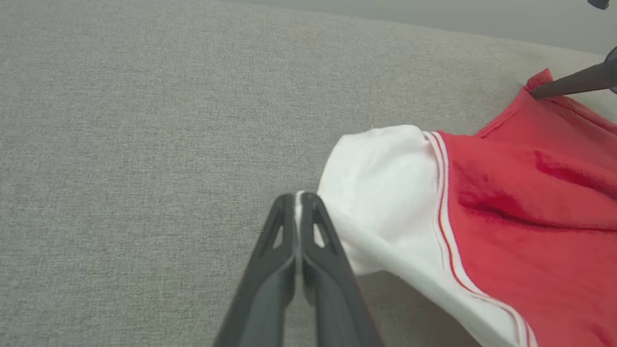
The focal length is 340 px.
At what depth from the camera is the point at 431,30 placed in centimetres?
41.1

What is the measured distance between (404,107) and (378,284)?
16.3 centimetres

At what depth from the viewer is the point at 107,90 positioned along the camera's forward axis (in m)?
0.238

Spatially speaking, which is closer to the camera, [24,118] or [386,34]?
[24,118]

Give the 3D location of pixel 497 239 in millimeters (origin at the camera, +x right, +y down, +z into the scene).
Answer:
(124, 43, 228)

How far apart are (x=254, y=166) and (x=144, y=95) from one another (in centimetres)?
10.1

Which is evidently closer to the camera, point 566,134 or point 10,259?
point 10,259

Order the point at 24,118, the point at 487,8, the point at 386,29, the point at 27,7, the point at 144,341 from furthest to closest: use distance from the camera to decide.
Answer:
the point at 487,8 > the point at 386,29 > the point at 27,7 > the point at 24,118 > the point at 144,341

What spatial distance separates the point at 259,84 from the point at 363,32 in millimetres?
157

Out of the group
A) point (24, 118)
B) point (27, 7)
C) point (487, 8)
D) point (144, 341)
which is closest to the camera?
point (144, 341)

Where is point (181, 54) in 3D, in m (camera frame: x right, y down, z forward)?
(-0.106, -0.100, 0.278)

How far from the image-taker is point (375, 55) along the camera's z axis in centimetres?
34.0

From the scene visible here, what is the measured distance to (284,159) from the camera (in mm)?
233

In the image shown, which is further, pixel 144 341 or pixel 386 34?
pixel 386 34

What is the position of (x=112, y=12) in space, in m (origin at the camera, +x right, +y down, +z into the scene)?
(-0.182, -0.150, 0.303)

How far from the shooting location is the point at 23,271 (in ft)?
0.515

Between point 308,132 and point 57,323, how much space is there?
7.45 inches

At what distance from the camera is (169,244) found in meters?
0.181

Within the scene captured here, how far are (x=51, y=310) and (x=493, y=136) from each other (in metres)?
0.329

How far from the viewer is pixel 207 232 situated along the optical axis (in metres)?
0.190

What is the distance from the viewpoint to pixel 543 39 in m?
0.675

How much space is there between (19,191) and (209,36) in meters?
0.199

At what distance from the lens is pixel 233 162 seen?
22.2 centimetres
